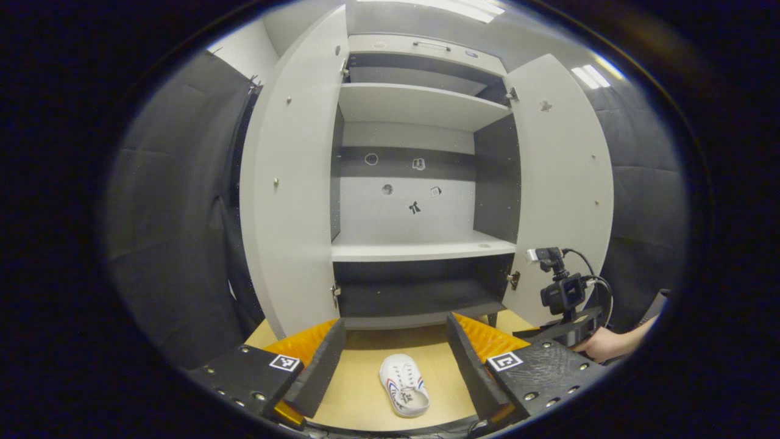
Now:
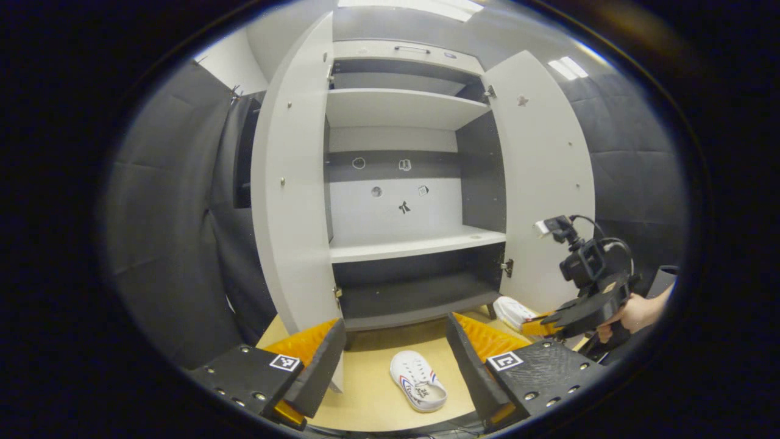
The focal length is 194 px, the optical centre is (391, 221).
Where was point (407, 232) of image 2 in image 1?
[415, 233]
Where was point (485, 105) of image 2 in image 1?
[506, 107]
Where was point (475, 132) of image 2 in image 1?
[494, 134]
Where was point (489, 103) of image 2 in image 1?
[510, 106]
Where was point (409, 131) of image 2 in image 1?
[426, 129]
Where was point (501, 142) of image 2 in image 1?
[520, 148]
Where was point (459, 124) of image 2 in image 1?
[477, 126]
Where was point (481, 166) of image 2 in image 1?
[497, 171]
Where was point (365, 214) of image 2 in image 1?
[374, 212]
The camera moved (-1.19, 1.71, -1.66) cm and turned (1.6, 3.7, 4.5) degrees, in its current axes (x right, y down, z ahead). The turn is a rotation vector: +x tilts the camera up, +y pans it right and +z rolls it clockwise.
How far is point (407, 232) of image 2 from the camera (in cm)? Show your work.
In image 1: (415, 233)
Lens distortion: small
Corrected for the turn = (415, 233) rotated by (-1.6, -3.7, -4.5) degrees = (403, 237)
Disparity in y = 237 - 232 = 5 px, too small to triangulate
Estimated depth ≈ 68.0 cm
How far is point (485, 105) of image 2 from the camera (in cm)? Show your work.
In image 1: (506, 107)
Lens distortion: too large to triangulate
Estimated depth ≈ 45.6 cm
